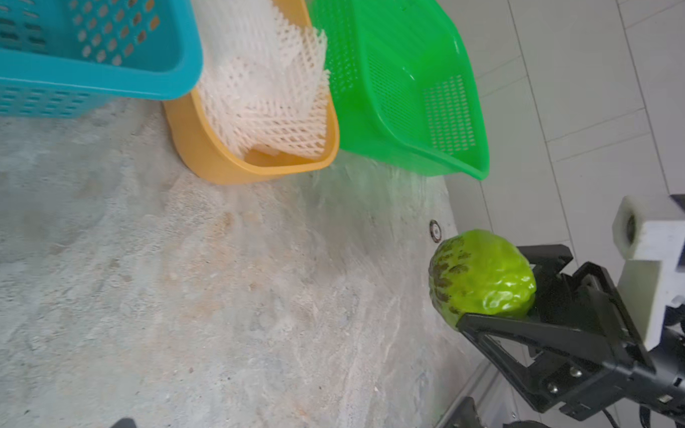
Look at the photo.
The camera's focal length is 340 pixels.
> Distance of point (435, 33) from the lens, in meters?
0.612 meters
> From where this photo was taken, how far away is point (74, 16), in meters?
0.218 meters
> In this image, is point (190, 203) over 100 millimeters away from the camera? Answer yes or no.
yes
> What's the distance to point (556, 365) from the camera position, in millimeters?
240 millimeters
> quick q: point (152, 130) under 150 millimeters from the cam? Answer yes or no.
no
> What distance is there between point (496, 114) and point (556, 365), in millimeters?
571 millimeters
